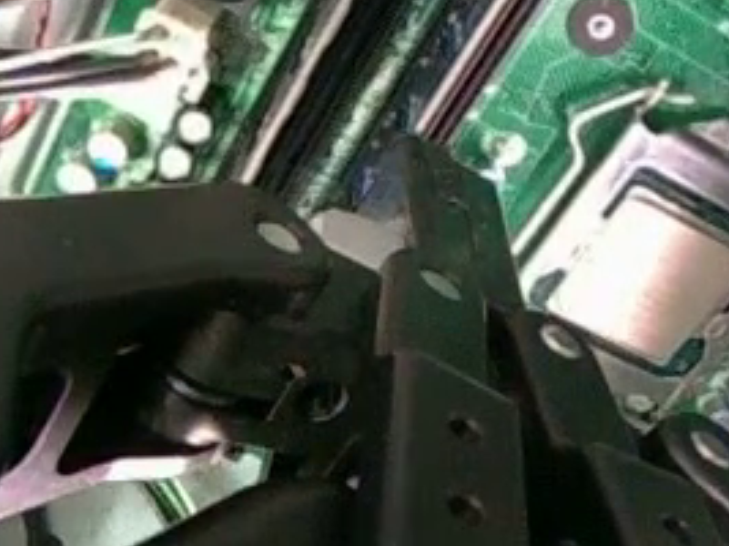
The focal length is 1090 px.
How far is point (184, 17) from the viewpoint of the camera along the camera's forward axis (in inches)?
7.16

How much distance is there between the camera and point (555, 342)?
0.132 meters

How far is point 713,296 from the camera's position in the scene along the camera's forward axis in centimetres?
22.0

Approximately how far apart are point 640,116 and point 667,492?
117mm

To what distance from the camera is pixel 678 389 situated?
0.767 ft

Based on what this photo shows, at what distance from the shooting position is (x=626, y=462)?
0.104 meters

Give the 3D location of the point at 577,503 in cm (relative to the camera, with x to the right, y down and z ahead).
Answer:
(2.0, 2.2, 10.2)

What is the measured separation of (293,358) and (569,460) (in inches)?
1.21

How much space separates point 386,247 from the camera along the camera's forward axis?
0.142 metres

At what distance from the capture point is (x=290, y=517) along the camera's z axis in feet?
0.282

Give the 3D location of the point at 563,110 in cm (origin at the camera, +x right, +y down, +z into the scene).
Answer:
(3.8, -3.1, 20.8)

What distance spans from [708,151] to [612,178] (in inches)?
0.72

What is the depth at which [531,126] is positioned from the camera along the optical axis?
0.210 meters

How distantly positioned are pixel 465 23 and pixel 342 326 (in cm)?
9.3

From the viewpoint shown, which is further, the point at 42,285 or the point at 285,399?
the point at 285,399

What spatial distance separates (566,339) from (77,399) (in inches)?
2.39

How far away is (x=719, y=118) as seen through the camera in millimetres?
206

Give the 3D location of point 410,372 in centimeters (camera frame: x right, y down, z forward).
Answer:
(0.4, 0.9, 10.0)
